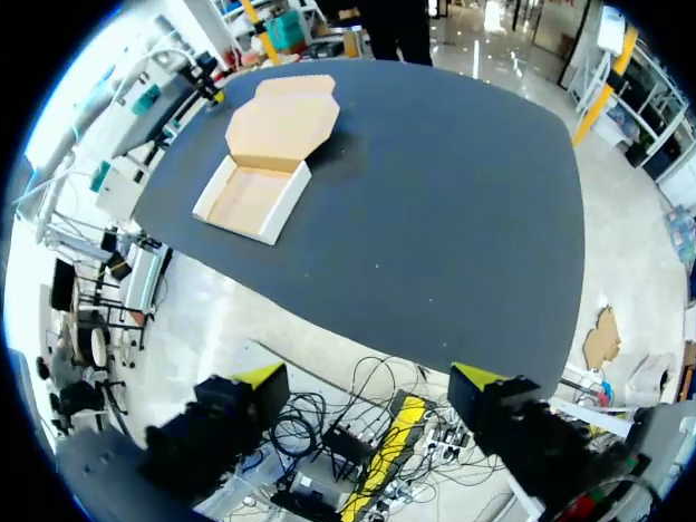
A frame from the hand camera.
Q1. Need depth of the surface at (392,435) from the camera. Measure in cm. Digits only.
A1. 80.8

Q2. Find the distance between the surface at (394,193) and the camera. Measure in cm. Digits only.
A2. 35.0

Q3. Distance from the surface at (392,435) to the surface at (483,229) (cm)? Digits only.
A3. 95.9

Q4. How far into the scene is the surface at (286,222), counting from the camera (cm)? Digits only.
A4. 37.3

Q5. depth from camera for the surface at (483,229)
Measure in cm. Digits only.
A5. 30.7

